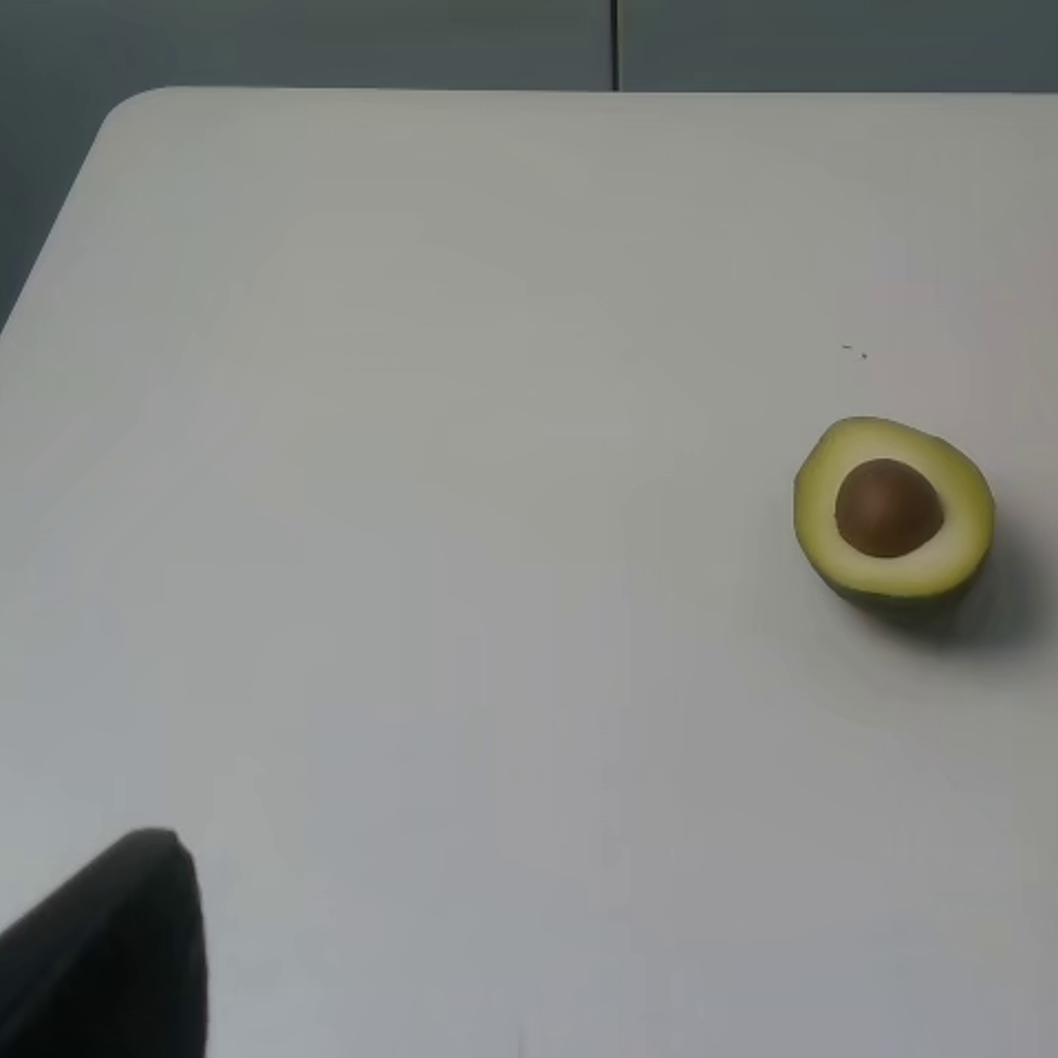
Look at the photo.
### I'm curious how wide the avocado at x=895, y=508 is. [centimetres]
I'd say 6.4 centimetres.

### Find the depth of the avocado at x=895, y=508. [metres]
Approximately 0.410 metres.

